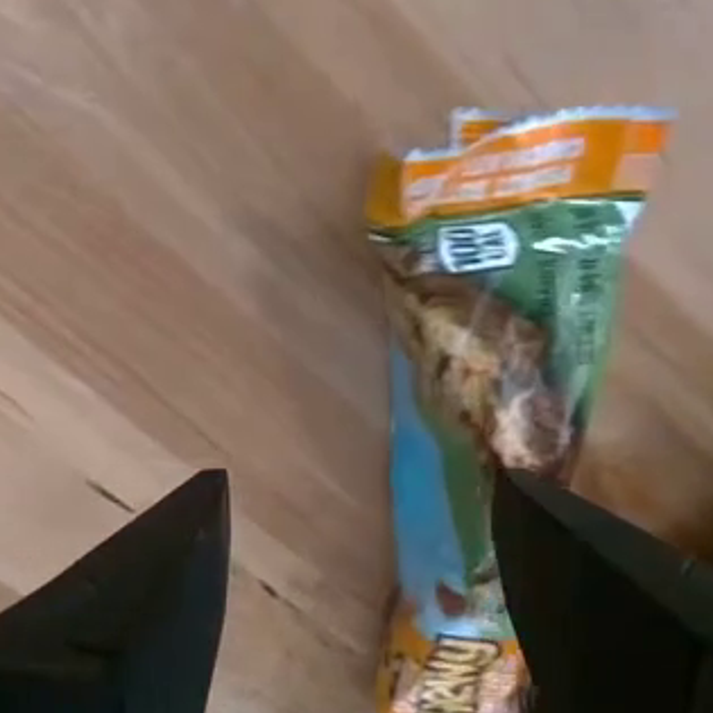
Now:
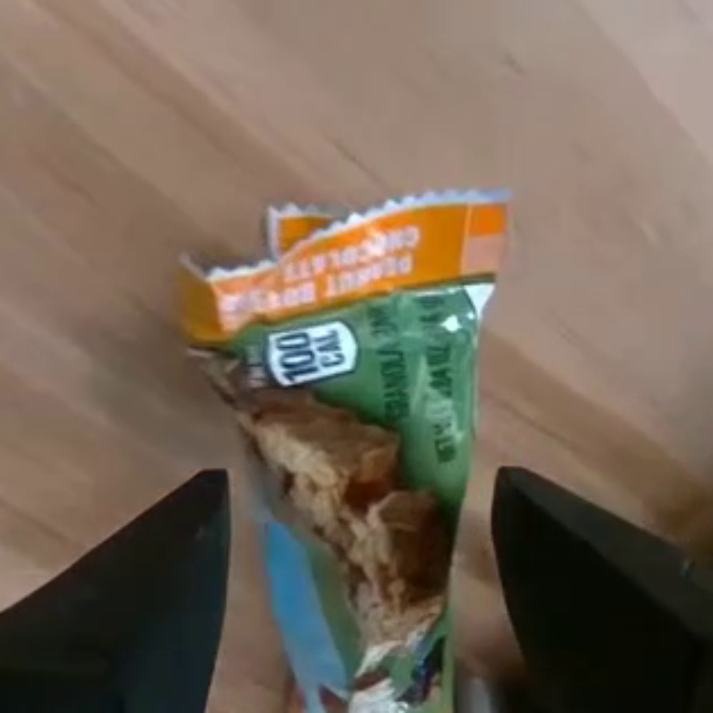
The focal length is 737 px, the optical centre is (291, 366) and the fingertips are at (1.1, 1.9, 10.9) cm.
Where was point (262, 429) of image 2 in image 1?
[427, 312]
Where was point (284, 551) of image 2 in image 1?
[421, 440]
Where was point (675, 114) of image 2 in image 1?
out of view
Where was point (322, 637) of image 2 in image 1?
[445, 532]
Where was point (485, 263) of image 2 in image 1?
[637, 181]
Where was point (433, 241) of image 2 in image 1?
[594, 153]
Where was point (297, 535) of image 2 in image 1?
[435, 427]
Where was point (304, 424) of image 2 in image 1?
[465, 311]
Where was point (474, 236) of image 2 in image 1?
[631, 153]
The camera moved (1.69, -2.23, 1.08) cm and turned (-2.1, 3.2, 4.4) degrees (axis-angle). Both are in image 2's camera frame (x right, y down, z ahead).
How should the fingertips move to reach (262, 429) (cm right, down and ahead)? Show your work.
In image 1: (427, 312)
Lens distortion: small
Corrected for the turn = (427, 312) rotated by (2.1, -3.2, -4.4) degrees = (380, 277)
Parallax in y = 277 - 429 = -152 px
Pixels from centre = 277 - 366 = -89 px
Depth = (focal length * move down - pixels from centre * move ahead) / parallax = (737 * (-2.23) - (-89) * 1.08) / (-152) = (-1643.51 - (-96.12)) / (-152) = -1547.39 / (-152) = 10.2 cm
Right of the camera = (x - centre x) * depth / focal length = (262 - 291) * 10.2 / 737 = -0.4 cm
Down from the camera = (y - centre y) * depth / focal length = (429 - 366) * 10.2 / 737 = 0.9 cm
From the fingertips = (right, down, depth) - fingertips = (-0.4, 0.9, 10.2) - (1.1, 1.9, 10.9) = (-1.5, -1.0, -0.7) cm
Between the fingers? maybe
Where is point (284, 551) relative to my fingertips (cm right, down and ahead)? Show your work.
In image 1: (421, 440)
Lens distortion: small
Corrected for the turn = (421, 440) rotated by (2.1, -3.2, -4.4) degrees = (383, 404)
Parallax in y = 404 - 551 = -147 px
Pixels from centre = 404 - 366 = 38 px
Depth = (focal length * move down - pixels from centre * move ahead) / parallax = (737 * (-2.23) - 38 * 1.08) / (-147) = (-1643.51 - 41.04) / (-147) = -1684.55 / (-147) = 11.5 cm
Right of the camera = (x - centre x) * depth / focal length = (284 - 291) * 11.5 / 737 = -0.1 cm
Down from the camera = (y - centre y) * depth / focal length = (551 - 366) * 11.5 / 737 = 2.9 cm
From the fingertips = (right, down, depth) - fingertips = (-0.1, 2.9, 11.5) - (1.1, 1.9, 10.9) = (-1.2, 1.0, 0.6) cm
Between the fingers? maybe
